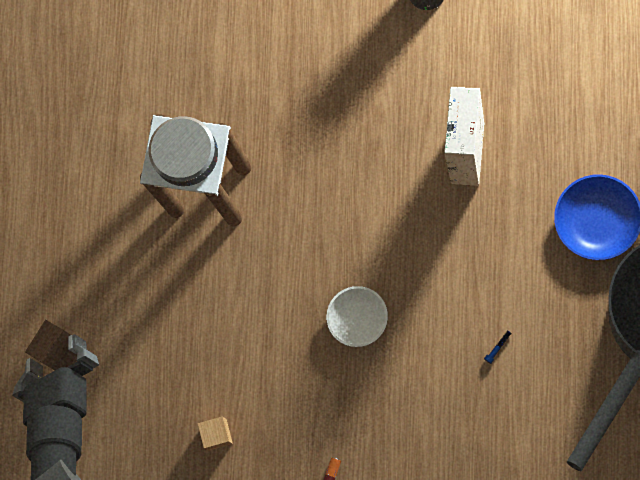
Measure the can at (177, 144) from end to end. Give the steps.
Real size ≈ 8.8 cm
Edge pixels: (159, 126), (208, 175)
Size in pixels = √((208 − 159)² + (175 − 126)²) = 69 px
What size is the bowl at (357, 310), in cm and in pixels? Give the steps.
Real size ≈ 8.0 cm
Edge pixels: (357, 286), (357, 346)
Size in pixels = 346 − 286 = 60 px
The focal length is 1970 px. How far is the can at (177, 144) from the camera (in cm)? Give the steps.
Depth = focal length × real size / size in pixels = 1970 × 8.8 / 69 = 251.2 cm
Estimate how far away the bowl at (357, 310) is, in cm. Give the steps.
Depth = focal length × real size / size in pixels = 1970 × 8.0 / 60 = 262.7 cm
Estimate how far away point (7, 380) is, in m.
2.685
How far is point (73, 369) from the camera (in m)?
2.534
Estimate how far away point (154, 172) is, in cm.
252.2
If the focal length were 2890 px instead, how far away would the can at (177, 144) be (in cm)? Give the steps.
Depth = focal length × real size / size in pixels = 2890 × 8.8 / 69 = 368.6 cm
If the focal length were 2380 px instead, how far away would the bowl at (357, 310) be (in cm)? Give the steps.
Depth = focal length × real size / size in pixels = 2380 × 8.0 / 60 = 317.3 cm
